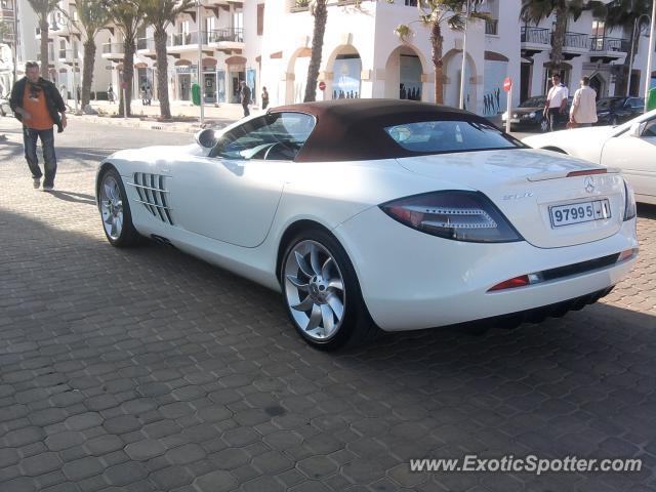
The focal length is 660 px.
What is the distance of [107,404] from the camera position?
10.5 feet

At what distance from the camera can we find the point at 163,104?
109 ft

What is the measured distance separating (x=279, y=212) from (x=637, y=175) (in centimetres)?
540

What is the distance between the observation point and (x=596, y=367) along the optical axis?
12.1 feet

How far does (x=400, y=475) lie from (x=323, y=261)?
1.48 m

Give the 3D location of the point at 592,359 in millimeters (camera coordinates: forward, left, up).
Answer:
(3803, -1522, -651)

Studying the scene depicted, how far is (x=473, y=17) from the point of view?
26.8 m

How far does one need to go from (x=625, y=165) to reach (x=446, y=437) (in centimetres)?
596

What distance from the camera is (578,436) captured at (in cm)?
295

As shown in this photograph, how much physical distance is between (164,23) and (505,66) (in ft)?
61.0

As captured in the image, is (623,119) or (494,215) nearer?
(494,215)

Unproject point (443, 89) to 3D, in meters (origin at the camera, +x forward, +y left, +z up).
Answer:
(34.25, -5.97, 8.09)

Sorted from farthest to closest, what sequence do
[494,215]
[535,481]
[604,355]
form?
[604,355], [494,215], [535,481]

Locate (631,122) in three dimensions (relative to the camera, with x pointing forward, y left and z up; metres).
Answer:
(7.95, -3.65, 1.48)

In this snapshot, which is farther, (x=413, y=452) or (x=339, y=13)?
(x=339, y=13)

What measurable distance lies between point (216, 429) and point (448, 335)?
1.73 metres

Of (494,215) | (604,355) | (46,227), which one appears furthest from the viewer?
(46,227)

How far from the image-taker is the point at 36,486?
2.53m

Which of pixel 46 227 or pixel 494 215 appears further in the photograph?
pixel 46 227

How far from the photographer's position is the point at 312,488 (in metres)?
2.55

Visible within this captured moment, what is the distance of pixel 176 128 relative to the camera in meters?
27.4

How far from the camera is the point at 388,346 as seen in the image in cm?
397

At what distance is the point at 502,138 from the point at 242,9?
1716 inches
